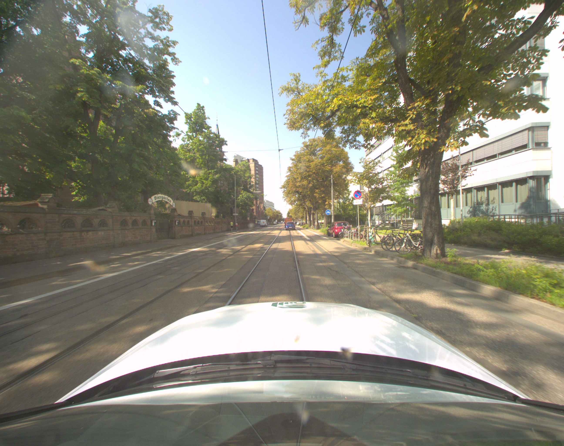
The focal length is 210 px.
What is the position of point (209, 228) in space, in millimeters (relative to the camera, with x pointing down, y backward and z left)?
(913, -28717, 10401)

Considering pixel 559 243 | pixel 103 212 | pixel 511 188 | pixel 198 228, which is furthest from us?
pixel 198 228

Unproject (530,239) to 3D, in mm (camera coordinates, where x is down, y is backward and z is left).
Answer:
(715, -8558, -9915)

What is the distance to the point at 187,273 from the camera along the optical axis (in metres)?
6.54

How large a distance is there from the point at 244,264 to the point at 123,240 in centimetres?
1104

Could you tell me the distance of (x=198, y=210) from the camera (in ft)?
103

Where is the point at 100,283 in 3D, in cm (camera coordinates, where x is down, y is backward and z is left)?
(166, -571, 502)

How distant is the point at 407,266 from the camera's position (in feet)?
23.7

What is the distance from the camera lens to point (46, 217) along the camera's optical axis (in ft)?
30.9

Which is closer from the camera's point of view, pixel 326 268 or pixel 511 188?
pixel 326 268

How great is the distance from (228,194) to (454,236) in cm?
4286

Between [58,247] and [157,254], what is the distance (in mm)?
3954

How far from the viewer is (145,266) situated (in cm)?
804

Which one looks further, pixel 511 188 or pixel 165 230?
pixel 165 230

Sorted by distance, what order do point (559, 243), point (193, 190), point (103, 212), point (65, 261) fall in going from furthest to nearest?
point (193, 190) > point (103, 212) > point (65, 261) > point (559, 243)

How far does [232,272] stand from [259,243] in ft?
26.7

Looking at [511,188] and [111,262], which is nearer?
[111,262]

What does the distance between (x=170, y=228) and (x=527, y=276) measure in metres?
24.2

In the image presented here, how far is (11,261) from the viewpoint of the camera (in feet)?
26.7

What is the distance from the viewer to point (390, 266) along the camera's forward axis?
715 cm

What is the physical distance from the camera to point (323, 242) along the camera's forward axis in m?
14.7

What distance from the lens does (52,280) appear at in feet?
20.9

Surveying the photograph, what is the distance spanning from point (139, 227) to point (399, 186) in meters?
24.4
